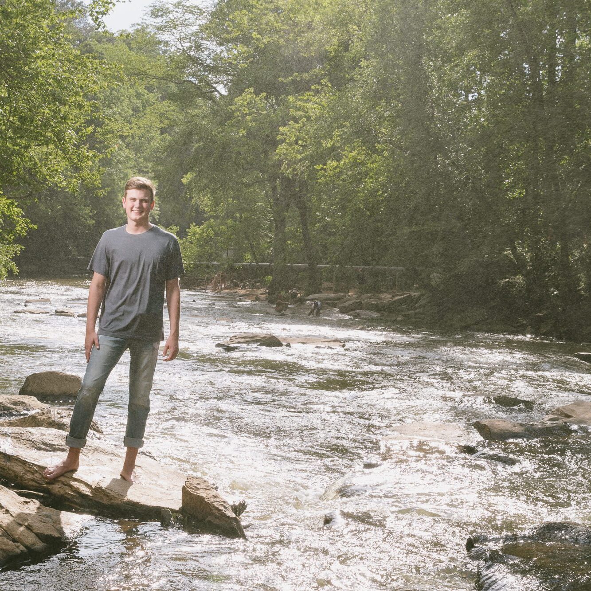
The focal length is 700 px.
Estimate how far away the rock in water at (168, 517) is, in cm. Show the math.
Edge pixels: (167, 508), (167, 527)
True size ≈ 11.1 cm
Size in the image = 527 − 508 = 19 px
Depth = focal length × true size ÷ size in the image = 700 × 11.1 ÷ 19 = 408.9 cm
